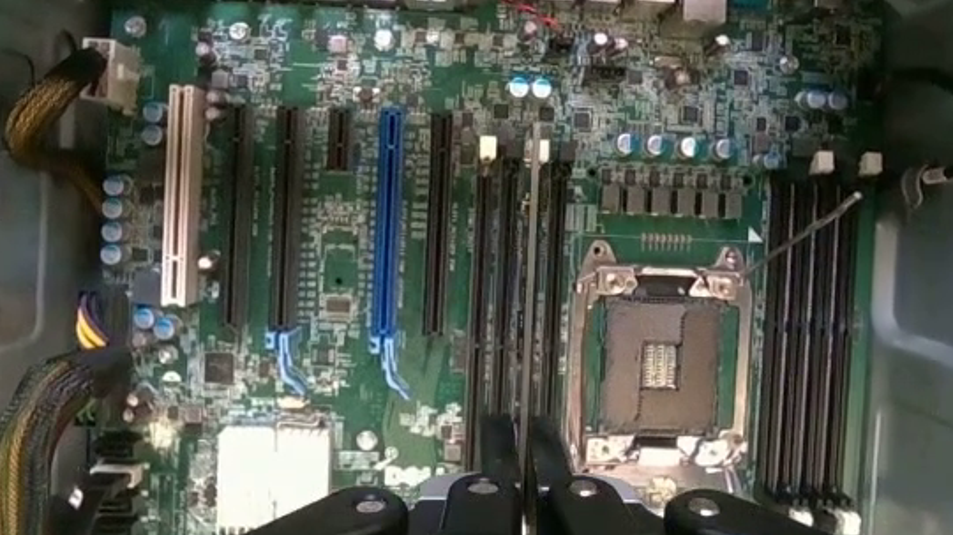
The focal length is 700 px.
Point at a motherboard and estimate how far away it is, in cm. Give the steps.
Location: (389, 228)
Edge pixels: (104, 287), (765, 255)
Apparent size = √((765 − 104)² + (287 − 255)²) = 662 px
Real size ≈ 27.2 cm
Depth = focal length × real size / apparent size = 700 × 27.2 / 662 = 28.8 cm
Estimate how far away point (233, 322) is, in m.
0.273
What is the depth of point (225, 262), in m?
0.274
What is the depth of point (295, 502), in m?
0.281
